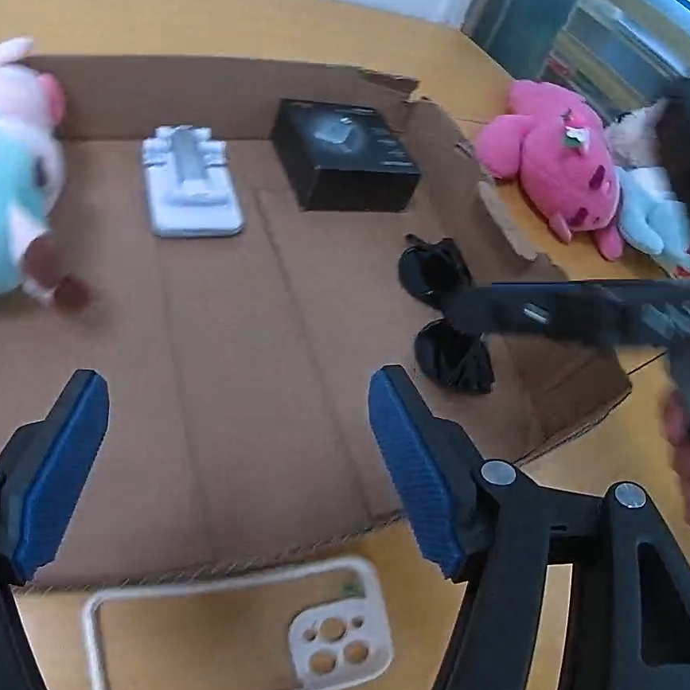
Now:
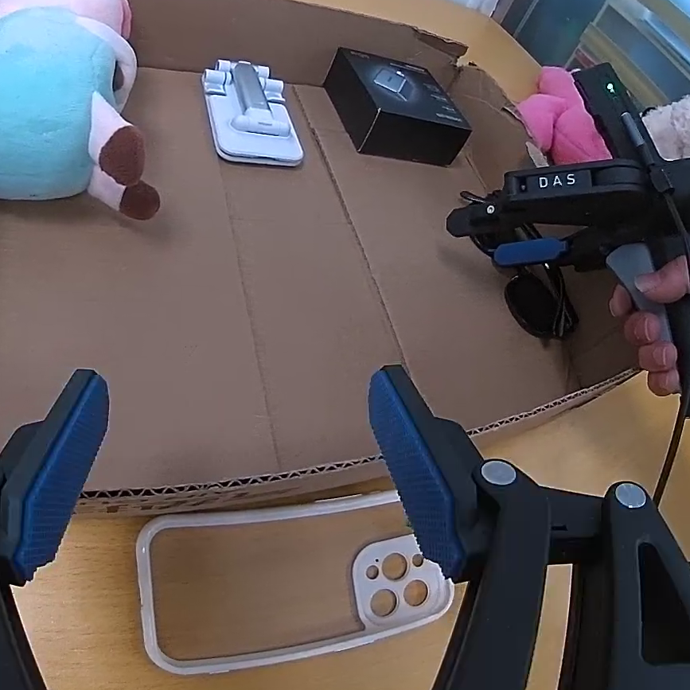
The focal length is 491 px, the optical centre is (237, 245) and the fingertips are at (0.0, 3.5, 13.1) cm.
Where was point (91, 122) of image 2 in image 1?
[9, 233]
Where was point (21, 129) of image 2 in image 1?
out of view
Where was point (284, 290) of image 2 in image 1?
[217, 368]
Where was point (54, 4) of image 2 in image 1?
out of view
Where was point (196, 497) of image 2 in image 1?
[131, 576]
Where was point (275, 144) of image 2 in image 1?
[212, 214]
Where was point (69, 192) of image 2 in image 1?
[4, 291]
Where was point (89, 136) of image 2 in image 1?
[8, 246]
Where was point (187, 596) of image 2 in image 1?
[130, 656]
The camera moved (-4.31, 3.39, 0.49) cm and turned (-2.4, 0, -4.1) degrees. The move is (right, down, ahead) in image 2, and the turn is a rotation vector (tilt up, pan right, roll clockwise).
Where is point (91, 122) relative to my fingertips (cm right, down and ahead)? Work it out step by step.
Match in image 1: (9, 233)
Lens distortion: too large to triangulate
Depth ≈ 22.1 cm
Right of the camera ≈ -7.0 cm
Down from the camera ≈ -5.8 cm
From the fingertips = (right, down, depth) - fingertips = (-7.0, -5.8, 22.1) - (0.0, 3.5, 13.1) = (-7.0, -9.3, 9.0) cm
Between the fingers? no
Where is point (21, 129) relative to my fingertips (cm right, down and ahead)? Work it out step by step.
Match in image 1: out of view, so can't triangulate
Depth ≈ 21.2 cm
Right of the camera ≈ -10.2 cm
Down from the camera ≈ -5.5 cm
From the fingertips = (right, down, depth) - fingertips = (-10.2, -5.5, 21.2) - (0.0, 3.5, 13.1) = (-10.2, -9.0, 8.1) cm
Between the fingers? no
